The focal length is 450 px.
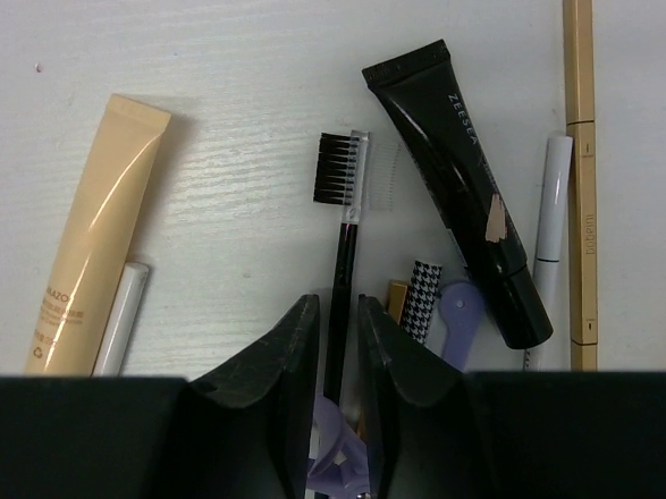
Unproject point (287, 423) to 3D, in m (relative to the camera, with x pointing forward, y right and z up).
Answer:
(0.074, -0.007, -0.029)

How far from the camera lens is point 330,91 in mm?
140

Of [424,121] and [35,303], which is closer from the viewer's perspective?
[424,121]

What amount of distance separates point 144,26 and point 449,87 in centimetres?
9.5

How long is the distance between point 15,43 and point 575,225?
0.187 meters

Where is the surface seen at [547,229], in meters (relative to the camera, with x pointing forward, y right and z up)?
(0.145, 0.070, 0.006)

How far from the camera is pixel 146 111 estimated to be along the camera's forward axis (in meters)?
0.131

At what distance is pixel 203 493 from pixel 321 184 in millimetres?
109

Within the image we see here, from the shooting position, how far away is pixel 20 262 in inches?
5.84

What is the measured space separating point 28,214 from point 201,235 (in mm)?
57

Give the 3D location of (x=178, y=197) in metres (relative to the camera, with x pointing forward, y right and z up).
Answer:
(0.145, -0.050, 0.017)

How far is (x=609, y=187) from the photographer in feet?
0.474

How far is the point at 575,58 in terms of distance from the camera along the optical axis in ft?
0.448

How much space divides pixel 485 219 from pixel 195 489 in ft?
0.364

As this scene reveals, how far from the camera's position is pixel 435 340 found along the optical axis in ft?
0.494

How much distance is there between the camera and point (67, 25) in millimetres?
137

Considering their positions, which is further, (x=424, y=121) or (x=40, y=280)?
(x=40, y=280)

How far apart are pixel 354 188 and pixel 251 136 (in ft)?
0.121

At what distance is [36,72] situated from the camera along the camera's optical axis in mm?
139

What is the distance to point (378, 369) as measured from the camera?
0.084m
